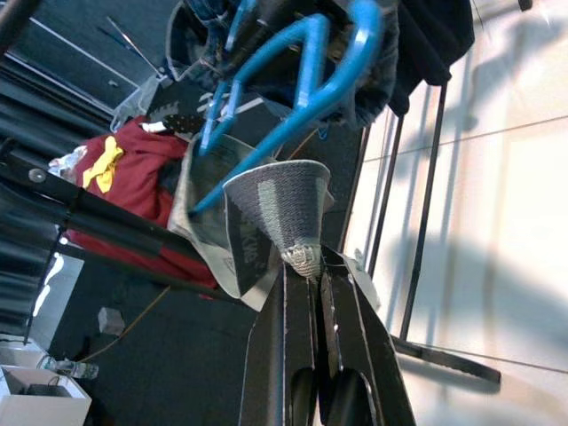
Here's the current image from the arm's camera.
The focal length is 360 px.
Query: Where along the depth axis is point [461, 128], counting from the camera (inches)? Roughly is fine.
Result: 39 in.
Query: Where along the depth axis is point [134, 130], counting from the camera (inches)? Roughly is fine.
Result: 54 in.
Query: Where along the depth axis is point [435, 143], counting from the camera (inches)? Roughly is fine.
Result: 36 in.
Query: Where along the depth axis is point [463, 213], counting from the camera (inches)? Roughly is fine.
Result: 35 in.
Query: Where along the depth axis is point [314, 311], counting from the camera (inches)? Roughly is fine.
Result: 3 in.
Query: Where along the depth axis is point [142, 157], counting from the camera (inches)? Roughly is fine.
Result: 53 in.
